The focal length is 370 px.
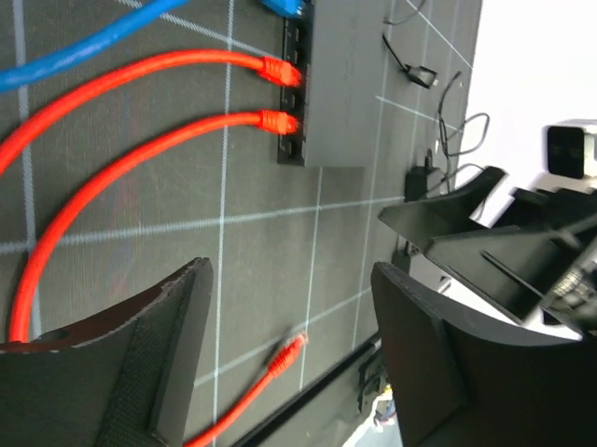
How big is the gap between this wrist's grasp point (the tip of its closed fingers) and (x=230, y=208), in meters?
0.104

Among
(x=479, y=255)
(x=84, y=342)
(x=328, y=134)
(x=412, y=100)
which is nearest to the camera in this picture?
(x=84, y=342)

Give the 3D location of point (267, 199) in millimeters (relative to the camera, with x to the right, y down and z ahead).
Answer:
(-23, -19, 267)

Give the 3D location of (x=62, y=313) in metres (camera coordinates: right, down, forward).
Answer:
(-0.109, 0.041, 0.167)

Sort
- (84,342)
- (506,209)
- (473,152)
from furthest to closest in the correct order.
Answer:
1. (473,152)
2. (506,209)
3. (84,342)

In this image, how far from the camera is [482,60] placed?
658 mm

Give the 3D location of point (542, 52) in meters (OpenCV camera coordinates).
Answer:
(0.412, -0.293, 0.613)

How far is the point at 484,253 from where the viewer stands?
9.10 inches

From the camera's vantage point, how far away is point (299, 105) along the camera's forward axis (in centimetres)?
24.9

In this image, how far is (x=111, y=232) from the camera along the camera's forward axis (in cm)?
17.9

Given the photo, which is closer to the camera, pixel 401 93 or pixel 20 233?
pixel 20 233

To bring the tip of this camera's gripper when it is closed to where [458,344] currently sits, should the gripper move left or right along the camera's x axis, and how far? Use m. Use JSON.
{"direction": "right", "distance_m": 0.035}

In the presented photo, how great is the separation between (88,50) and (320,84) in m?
0.155

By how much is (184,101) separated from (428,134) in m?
0.406

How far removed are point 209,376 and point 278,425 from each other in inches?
4.65

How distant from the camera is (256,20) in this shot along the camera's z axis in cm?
22.8

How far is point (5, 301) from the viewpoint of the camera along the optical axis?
0.148m

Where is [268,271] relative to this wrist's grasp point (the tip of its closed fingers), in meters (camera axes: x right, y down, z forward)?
(-0.021, 0.017, 0.133)

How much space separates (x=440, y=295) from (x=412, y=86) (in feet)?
1.307

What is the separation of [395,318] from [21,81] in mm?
144

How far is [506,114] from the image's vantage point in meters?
0.654

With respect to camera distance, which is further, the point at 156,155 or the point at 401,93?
the point at 401,93

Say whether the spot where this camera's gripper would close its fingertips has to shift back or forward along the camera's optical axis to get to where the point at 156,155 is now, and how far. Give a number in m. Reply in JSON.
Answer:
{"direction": "forward", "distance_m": 0.041}

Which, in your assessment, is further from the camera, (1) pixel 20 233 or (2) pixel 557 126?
(2) pixel 557 126

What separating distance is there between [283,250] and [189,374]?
0.178 m

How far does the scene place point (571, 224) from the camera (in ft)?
0.738

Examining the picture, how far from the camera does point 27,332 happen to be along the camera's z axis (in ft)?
0.514
